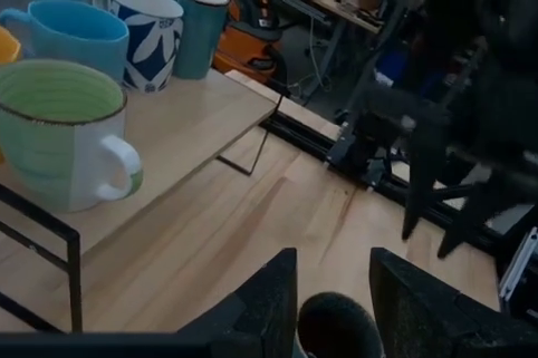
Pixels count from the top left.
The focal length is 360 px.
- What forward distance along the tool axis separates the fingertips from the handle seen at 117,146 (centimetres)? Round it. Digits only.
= 17
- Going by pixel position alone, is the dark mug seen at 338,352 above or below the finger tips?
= below
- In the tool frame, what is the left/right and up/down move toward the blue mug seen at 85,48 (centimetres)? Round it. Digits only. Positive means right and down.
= -22, -8
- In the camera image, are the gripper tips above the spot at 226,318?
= yes
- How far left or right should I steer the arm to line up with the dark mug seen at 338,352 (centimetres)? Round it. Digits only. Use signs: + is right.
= 3
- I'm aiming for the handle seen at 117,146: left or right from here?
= left
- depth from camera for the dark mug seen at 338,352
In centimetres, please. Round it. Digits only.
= 43
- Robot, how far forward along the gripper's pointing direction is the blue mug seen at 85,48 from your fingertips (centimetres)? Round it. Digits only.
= 27
